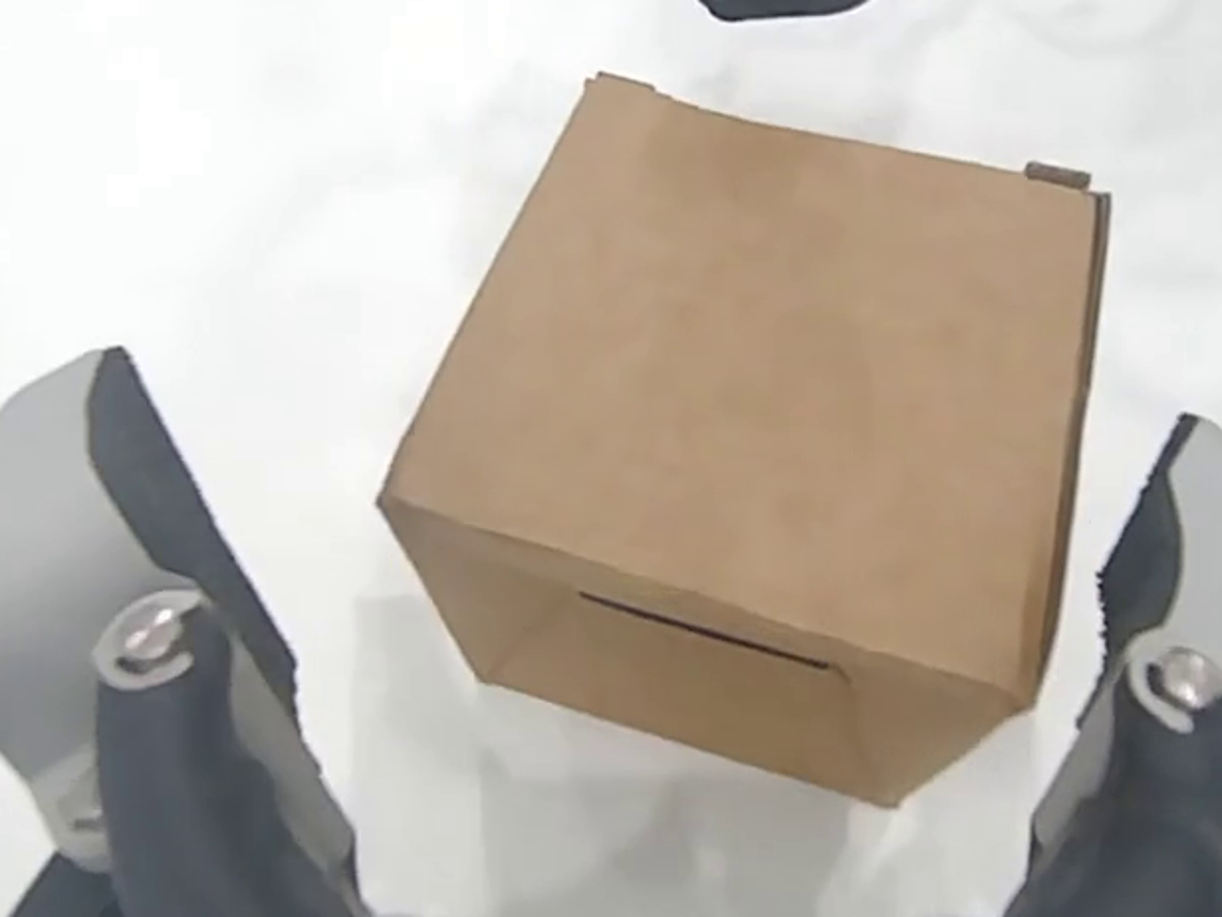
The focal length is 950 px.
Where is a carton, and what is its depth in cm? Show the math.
Pixel: (760, 392)
Endpoints: (435, 375), (1072, 511)
Size in the image = √((1072 − 435)² + (511 − 375)²) = 651 px
Real size ≈ 8.1 cm
Distance from the camera = focal length × real size ÷ size in the image = 950 × 8.1 ÷ 651 = 11.8 cm
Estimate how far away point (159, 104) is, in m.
0.264
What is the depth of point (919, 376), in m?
0.122
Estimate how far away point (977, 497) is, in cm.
11.4
